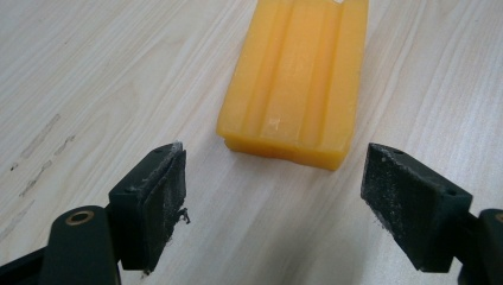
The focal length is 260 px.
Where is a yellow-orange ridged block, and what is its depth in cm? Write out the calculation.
Position in the image: (288, 109)
Edge pixels: (238, 64), (357, 86)
Size in the image = sqrt((357 - 238)**2 + (86 - 64)**2) = 121 px
Physical size ~ 6.7 cm
Depth = focal length * physical size / size in the image = 260 * 6.7 / 121 = 14.4 cm
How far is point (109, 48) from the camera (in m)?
0.221
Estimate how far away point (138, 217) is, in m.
0.065
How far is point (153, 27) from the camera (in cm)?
22.2
